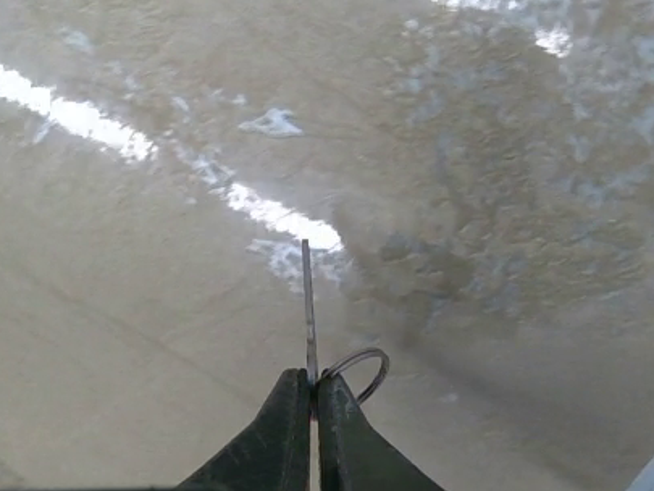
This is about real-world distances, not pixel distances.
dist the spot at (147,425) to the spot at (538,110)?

0.150 m

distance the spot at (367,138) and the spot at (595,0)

0.060 m

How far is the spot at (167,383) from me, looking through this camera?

0.197 m

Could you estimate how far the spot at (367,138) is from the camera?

0.165 m

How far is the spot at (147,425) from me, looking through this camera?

0.203 m

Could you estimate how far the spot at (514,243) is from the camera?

0.165 m

